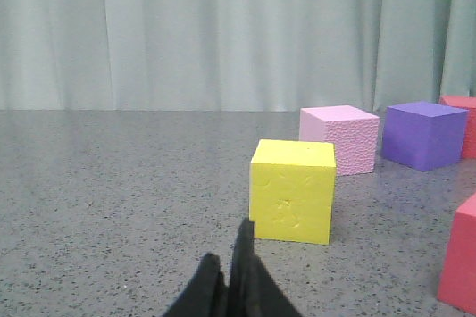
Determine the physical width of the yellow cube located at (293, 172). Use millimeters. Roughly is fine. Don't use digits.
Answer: Sixty millimetres.
